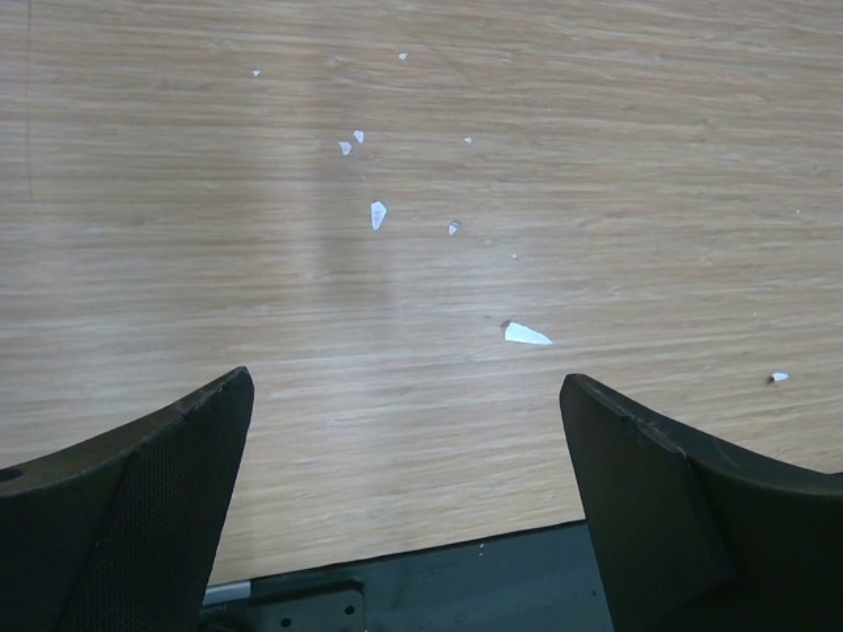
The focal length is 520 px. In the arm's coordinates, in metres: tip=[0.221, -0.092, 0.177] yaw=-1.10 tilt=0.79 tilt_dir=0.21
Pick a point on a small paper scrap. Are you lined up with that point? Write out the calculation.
Small paper scrap: at (516, 332)
Where the gripper would land if lowered vertically: (342, 315)
Error right in the picture ≈ 0.114 m
Error up in the picture ≈ -0.014 m
Picture right, in the arm's axes = (cos(yaw), sin(yaw)) = (cos(-1.10), sin(-1.10)) = (0.454, -0.891)
Picture up, in the arm's axes = (-sin(yaw), cos(yaw)) = (0.891, 0.454)
Move = error right · picture right + error up · picture up = 0.114 · (0.454, -0.891) + (-0.014) · (0.891, 0.454) = (0.039, -0.108) m
Goal = tip + move = (0.221, -0.092) + (0.039, -0.108) = (0.260, -0.200) m
Distance to move = √(0.039² + (-0.108)²) = 0.115 m
Lined up (within 0.02 m)? 0.115 ≥ 0.02, so no
